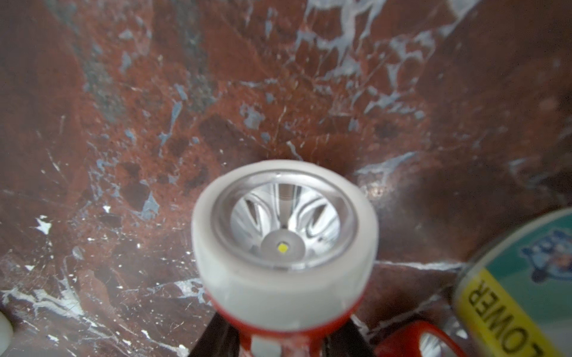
Find the depth of point (455, 130). Roughly is fine. -> 7 cm
Roughly how much farther back than point (493, 190) is point (121, 322)? Roughly is fine. -> 8 cm
Looking at this photo, what's the depth of point (85, 327)? Roughly is fine. -> 17 cm
Of point (478, 195) and point (180, 303), which is a longer way from the camera? -> point (180, 303)
So how far is point (478, 195) from point (180, 303)? Roughly is fine. -> 17 cm
Tell me the distance between the camera and point (85, 115). Roughly is fine. -> 9 cm
